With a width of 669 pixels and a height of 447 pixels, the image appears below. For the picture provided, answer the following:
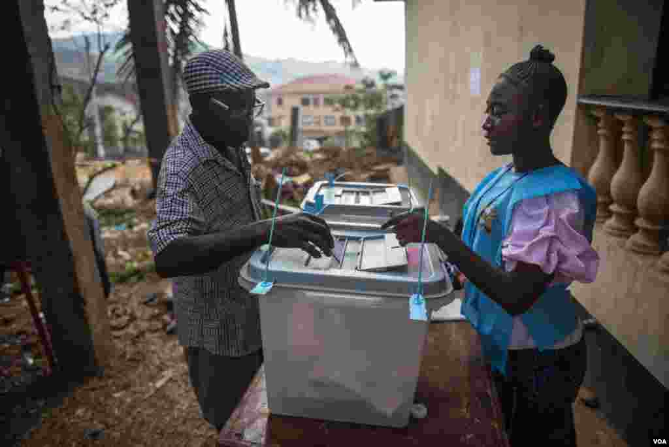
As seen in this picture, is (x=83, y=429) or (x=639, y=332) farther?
(x=83, y=429)

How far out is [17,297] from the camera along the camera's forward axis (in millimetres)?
4379

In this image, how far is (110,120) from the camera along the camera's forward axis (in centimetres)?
2189

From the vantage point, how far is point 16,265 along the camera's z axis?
3.00 metres

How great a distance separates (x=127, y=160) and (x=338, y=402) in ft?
11.5

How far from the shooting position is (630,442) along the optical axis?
225 centimetres

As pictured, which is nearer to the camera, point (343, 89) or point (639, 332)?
point (639, 332)

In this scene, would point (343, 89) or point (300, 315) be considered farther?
point (343, 89)

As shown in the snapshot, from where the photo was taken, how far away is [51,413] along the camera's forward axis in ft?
9.62

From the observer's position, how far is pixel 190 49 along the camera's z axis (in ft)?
21.1

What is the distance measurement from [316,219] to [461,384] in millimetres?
760

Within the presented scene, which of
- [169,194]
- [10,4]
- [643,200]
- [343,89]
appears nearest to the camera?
[169,194]

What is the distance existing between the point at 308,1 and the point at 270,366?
6.12 m

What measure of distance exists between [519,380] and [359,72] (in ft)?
24.7

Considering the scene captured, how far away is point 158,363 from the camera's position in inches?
136

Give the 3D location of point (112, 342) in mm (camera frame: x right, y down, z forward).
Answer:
(-1698, 910, 3389)

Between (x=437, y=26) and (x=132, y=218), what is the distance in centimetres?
535

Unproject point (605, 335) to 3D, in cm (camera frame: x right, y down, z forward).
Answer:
(145, 60, 238)

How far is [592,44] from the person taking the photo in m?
2.37

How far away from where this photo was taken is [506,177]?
4.58 feet

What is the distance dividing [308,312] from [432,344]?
77 cm

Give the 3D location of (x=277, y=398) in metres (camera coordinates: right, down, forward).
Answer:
(-0.16, 0.51, 1.29)

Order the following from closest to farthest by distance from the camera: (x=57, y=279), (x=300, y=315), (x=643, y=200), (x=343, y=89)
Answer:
(x=300, y=315) < (x=643, y=200) < (x=57, y=279) < (x=343, y=89)
